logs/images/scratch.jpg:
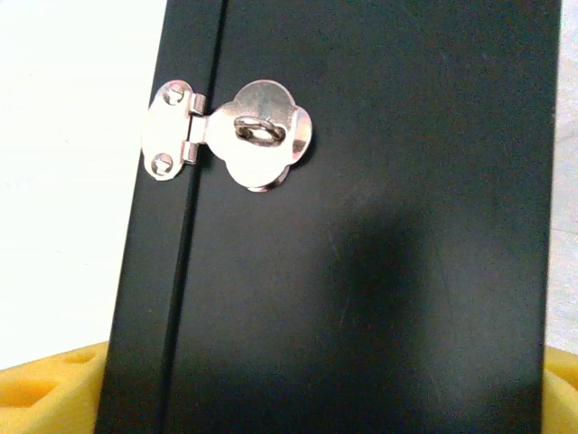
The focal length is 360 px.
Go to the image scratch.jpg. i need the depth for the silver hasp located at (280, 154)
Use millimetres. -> 72 millimetres
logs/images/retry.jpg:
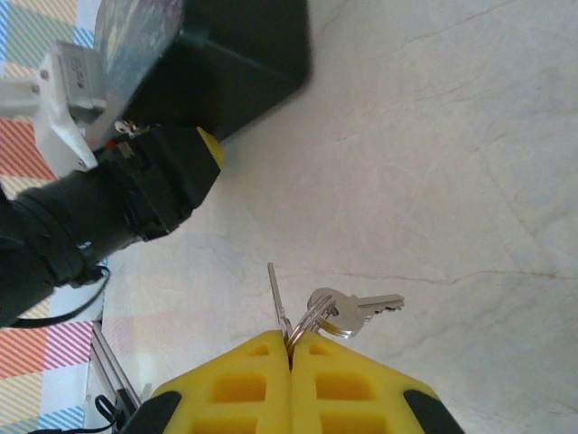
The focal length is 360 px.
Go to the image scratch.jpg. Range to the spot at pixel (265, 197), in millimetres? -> 75 millimetres
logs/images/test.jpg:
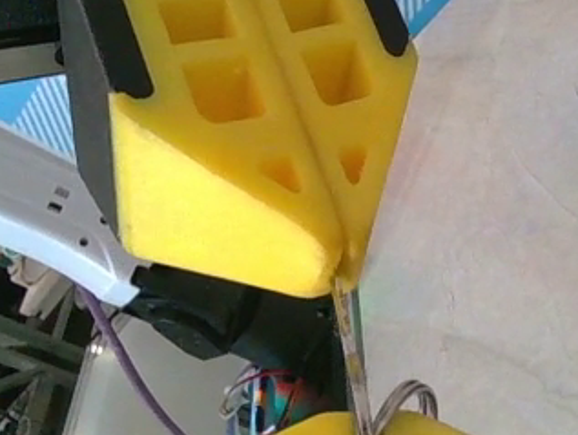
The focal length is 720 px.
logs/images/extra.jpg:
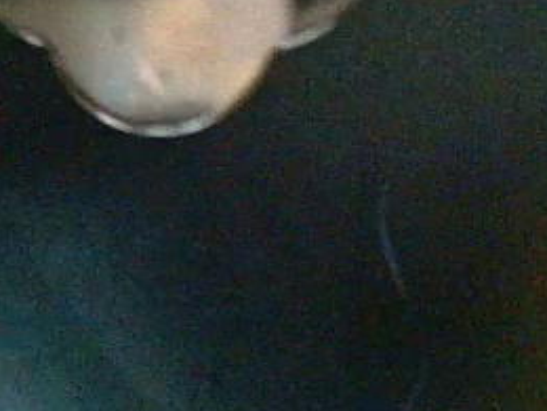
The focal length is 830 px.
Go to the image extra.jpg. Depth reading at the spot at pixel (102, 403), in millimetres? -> 70 millimetres
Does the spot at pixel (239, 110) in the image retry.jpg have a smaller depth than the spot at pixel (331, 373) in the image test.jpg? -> yes
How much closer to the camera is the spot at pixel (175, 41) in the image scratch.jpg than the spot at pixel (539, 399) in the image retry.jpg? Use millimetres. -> 49 millimetres
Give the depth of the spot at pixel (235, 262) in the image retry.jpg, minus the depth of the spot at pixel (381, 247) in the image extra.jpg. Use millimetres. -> 231 millimetres
